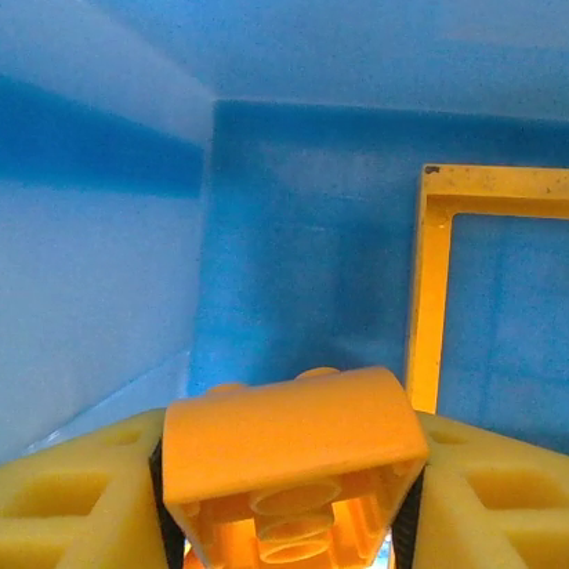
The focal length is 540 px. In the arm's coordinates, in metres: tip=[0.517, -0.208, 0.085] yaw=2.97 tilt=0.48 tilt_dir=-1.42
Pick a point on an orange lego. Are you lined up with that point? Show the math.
Orange lego: at (292, 473)
Spot straight below the gripper: (287, 435)
Gap right in the image ~ 0.005 m
Gap up in the image ~ 0.006 m, after correcting for the viewing angle (in raw pixels, the point is below the landing spot)
Image right, in the arm's axes = (cos(yaw), sin(yaw)) = (cos(2.97), sin(2.97)) = (-0.985, 0.171)
Image up, in the arm's axes = (-sin(yaw), cos(yaw)) = (-0.171, -0.985)
Move = gap right * image right + gap up * image up = 0.005 * (-0.985, 0.171) + 0.006 * (-0.171, -0.985) = (-0.006, -0.005) m
Goal = tip + move = (0.517, -0.208) + (-0.006, -0.005) = (0.511, -0.213) m
Length of the move = sqrt((-0.006)**2 + (-0.005)**2) = 0.008 m
Lined up (within 0.02 m)? 0.008 < 0.02, so yes
